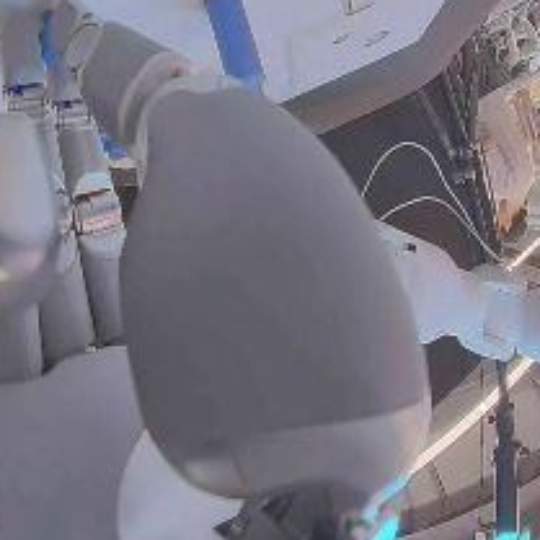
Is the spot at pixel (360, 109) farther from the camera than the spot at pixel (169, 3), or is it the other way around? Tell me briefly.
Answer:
The spot at pixel (360, 109) is the farther one.
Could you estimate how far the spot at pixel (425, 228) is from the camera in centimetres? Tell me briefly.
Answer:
Roughly 81.9 centimetres from the viewpoint.
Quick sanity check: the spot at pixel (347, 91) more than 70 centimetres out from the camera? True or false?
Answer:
False.
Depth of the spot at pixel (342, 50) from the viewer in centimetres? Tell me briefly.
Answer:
Roughly 27.2 centimetres from the viewpoint.
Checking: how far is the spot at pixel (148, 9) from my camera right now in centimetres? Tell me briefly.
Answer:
It's about 12.4 centimetres away.
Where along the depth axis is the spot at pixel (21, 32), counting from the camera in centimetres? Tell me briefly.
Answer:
Approximately 8.9 centimetres.
